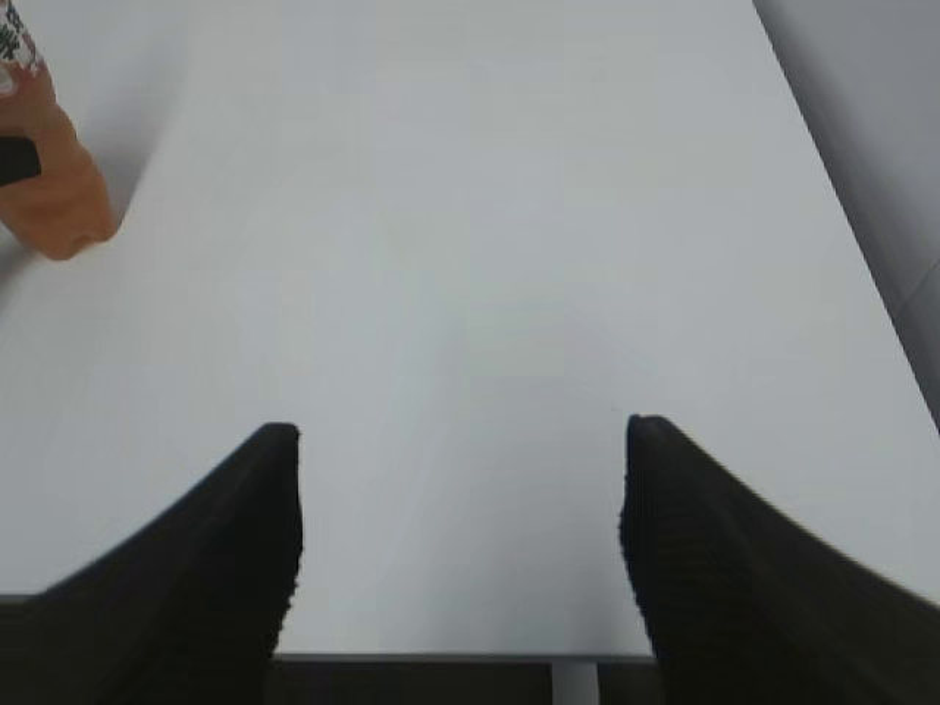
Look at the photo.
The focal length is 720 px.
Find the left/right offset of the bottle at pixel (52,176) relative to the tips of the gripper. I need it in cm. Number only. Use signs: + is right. -22.8
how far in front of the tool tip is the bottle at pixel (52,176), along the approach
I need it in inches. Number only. 12.4
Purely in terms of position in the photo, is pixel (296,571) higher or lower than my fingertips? lower
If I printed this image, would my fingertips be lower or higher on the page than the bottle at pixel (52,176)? lower
